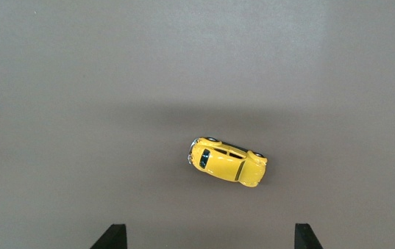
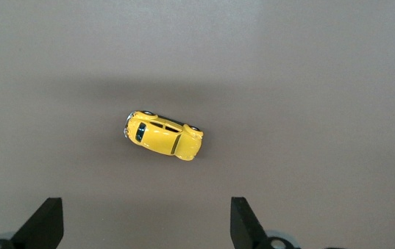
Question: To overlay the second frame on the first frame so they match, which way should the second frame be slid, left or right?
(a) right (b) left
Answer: a

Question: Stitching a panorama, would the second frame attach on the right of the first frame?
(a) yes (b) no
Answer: a

